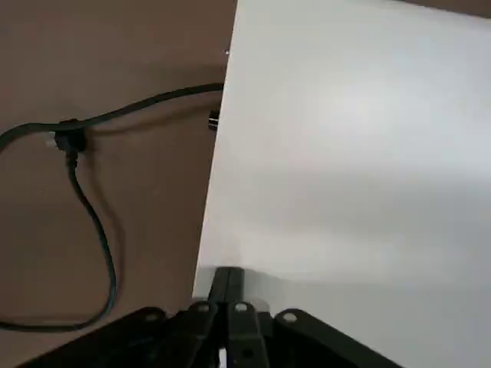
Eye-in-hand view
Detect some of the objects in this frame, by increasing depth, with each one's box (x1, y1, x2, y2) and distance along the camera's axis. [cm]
1. white board: [195, 0, 491, 368]; 14.7 cm
2. black cable: [0, 84, 223, 333]; 34.5 cm

